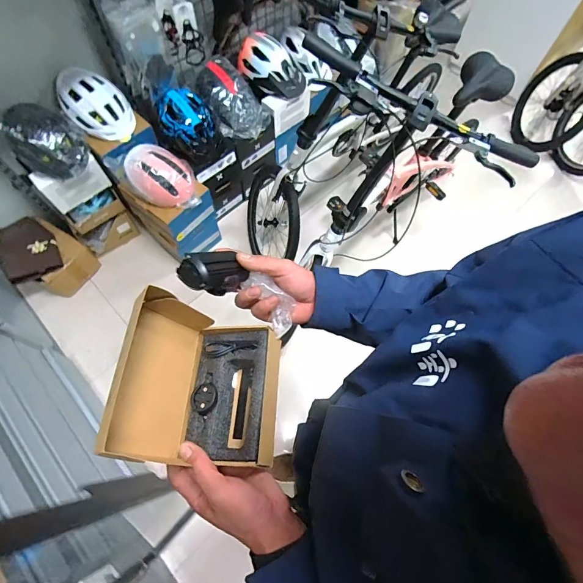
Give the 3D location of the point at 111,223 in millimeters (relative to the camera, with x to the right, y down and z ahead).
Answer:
(-828, -311, 1612)

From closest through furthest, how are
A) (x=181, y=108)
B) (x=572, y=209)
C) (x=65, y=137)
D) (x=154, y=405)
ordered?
(x=154, y=405) → (x=65, y=137) → (x=181, y=108) → (x=572, y=209)

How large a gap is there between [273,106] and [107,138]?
0.712 metres

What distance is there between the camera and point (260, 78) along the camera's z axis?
4.924 feet

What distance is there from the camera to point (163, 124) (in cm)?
138.1

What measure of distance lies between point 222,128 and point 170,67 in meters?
0.275

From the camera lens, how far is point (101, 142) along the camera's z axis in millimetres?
1318

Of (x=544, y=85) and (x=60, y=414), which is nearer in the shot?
(x=60, y=414)

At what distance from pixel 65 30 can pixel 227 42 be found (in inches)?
24.34

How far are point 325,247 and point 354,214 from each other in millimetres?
179

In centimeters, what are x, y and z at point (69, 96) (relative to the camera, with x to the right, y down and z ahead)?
(-77.9, -68.6, 123.1)

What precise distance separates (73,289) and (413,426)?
1.620m

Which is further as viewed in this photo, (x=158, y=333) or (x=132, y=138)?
(x=132, y=138)

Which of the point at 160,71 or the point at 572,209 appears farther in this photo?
the point at 572,209

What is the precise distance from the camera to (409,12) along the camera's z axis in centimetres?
157.8

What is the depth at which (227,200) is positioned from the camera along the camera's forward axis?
1.704 m

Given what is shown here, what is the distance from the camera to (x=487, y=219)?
1.888 meters

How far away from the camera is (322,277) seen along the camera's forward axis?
47.3cm

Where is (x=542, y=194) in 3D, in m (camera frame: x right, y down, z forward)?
(1.297, -0.500, 1.807)

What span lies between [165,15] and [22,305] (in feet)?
4.036

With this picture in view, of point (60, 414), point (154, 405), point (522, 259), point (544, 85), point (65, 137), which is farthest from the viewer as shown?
point (544, 85)

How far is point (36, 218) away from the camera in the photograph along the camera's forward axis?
4.973 feet

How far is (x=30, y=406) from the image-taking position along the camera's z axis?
0.968 m
